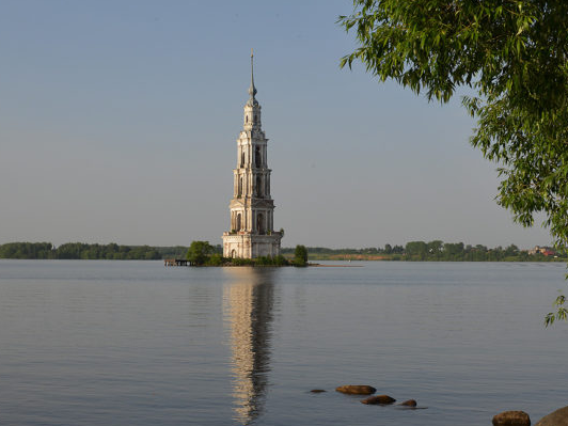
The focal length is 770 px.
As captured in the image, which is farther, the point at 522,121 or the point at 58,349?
the point at 58,349

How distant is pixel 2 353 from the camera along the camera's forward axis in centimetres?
4095

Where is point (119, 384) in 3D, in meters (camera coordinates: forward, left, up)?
(31.62, 6.83, -7.11)

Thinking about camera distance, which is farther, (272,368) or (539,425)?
(272,368)

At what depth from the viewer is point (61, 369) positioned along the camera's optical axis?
35.6 m

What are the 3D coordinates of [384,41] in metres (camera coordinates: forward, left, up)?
(16.43, -2.11, 3.60)

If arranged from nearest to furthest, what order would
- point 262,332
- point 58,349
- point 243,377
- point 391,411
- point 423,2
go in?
1. point 423,2
2. point 391,411
3. point 243,377
4. point 58,349
5. point 262,332

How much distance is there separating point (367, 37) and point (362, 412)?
48.0 feet

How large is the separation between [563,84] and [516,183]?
4.26 metres

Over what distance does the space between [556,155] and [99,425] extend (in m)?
15.7

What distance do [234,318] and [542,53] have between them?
167 ft

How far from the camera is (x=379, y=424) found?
82.2 feet

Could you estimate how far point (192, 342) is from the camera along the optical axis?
47243mm

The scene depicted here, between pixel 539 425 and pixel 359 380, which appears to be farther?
pixel 359 380

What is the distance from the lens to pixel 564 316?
21.3 m

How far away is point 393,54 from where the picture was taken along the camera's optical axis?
1622 cm

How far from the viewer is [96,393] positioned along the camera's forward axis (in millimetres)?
29540

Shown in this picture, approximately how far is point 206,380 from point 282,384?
3341mm

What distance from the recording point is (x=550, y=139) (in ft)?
62.3

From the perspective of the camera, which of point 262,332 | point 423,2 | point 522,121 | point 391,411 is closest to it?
point 423,2

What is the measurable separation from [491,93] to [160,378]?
19.8 meters

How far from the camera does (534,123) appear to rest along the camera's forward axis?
1933 centimetres

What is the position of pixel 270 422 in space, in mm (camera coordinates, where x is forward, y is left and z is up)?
(24996, 435, -6812)
